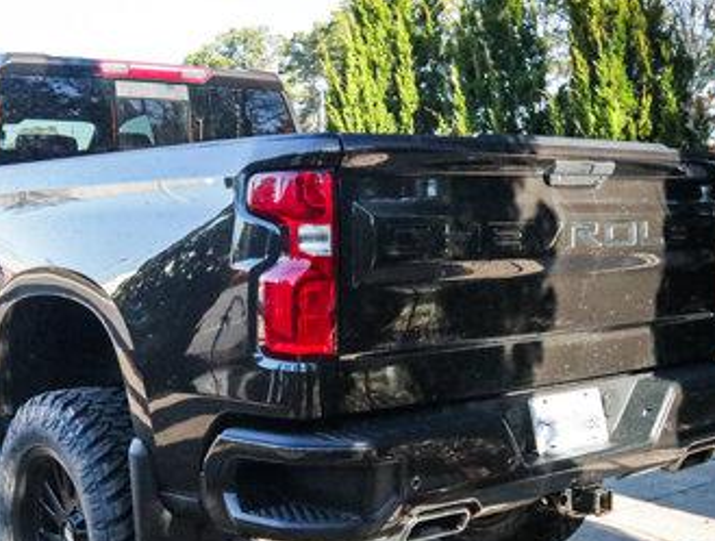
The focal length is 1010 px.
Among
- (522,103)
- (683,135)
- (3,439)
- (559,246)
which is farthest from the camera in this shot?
(522,103)

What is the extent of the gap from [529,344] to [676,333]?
29.1 inches

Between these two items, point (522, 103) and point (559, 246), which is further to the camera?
point (522, 103)

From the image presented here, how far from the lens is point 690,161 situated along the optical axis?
3.45 meters

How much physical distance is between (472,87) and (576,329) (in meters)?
7.84

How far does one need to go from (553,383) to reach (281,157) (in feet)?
3.48

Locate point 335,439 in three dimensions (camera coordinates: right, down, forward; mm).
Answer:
(-53, 396, 2374)

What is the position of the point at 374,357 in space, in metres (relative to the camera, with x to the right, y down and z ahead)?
(0.04, 0.21, 2.52)

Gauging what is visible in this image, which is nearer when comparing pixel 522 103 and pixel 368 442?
pixel 368 442

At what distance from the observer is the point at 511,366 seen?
283cm

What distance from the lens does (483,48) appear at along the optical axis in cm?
1042

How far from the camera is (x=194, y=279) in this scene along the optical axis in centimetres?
262

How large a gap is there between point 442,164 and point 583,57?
6.46 m

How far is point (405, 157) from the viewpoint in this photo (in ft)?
8.47

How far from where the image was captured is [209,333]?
257 cm

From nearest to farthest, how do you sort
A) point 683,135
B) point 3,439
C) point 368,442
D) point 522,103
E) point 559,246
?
point 368,442, point 559,246, point 3,439, point 683,135, point 522,103

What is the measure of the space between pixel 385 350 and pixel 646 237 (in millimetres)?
1141

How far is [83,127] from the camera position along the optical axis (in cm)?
407

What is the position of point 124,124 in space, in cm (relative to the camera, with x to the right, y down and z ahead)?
(-97, -61, 417)

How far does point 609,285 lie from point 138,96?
215 cm

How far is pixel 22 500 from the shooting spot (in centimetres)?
326

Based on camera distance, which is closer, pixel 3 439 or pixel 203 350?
pixel 203 350

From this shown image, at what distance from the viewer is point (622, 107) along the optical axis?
8.47 metres
